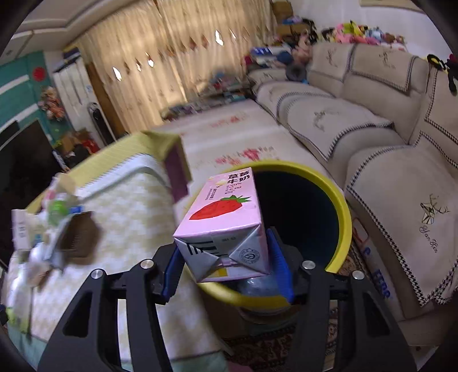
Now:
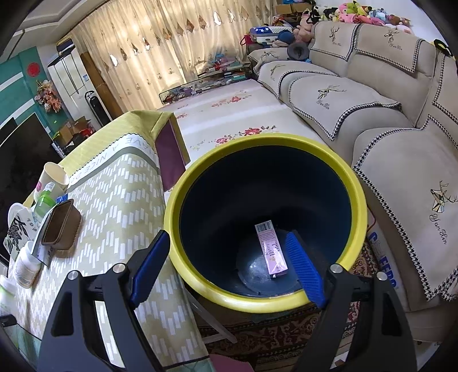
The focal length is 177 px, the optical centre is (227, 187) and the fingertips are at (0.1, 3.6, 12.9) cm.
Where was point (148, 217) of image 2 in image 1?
[166, 230]
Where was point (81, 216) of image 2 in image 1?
[98, 227]
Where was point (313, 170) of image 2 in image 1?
[307, 193]
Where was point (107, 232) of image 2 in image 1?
[130, 243]
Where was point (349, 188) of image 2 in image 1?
[338, 208]
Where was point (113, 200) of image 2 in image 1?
[133, 214]
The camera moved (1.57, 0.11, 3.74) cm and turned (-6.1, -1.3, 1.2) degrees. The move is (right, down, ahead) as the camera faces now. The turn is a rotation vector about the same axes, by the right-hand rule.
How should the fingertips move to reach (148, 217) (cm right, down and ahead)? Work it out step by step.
In image 1: (166, 230)
Lens distortion: too large to triangulate
Depth: about 18.5 cm
Right of the camera: about -9.1 cm
Down from the camera: about 3.3 cm
From the fingertips = (right, down, depth) - fingertips = (-9.1, 3.3, 18.5) - (0.1, 3.6, 12.9) = (-9.2, -0.3, 5.6) cm
Between the fingers? no
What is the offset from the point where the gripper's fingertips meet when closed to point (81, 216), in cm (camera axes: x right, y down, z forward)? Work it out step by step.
In image 1: (98, 227)
Lens distortion: too large to triangulate
Depth: about 17.4 cm
Right of the camera: about -19.6 cm
Down from the camera: about 3.8 cm
From the fingertips = (right, down, depth) - fingertips = (-19.6, 3.8, 17.4) - (0.1, 3.6, 12.9) = (-19.7, 0.2, 4.5) cm
Between the fingers? no
